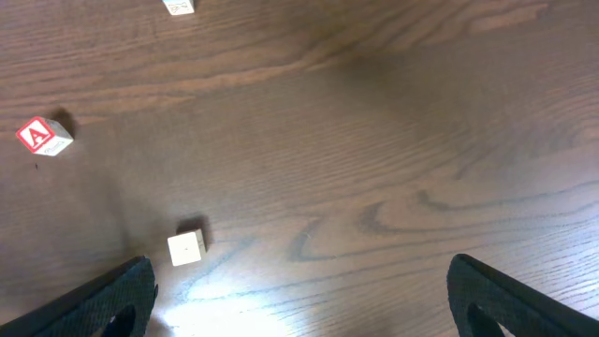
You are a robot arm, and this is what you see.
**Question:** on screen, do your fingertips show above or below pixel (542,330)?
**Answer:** The fingertips appear above pixel (542,330) in the camera image.

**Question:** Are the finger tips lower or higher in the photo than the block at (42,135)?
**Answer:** In the photo, the finger tips appear lower than the block at (42,135).

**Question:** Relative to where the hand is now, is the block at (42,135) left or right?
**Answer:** In the photo, the block at (42,135) is found to the left of the gripper.

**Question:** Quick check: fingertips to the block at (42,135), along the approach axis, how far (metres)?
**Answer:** The along-axis distance from the fingertips to the block at (42,135) works out to 0.233 m.

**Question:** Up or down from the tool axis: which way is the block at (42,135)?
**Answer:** To aim directly at the block at (42,135), the end effector must shift, in its own frame, down.

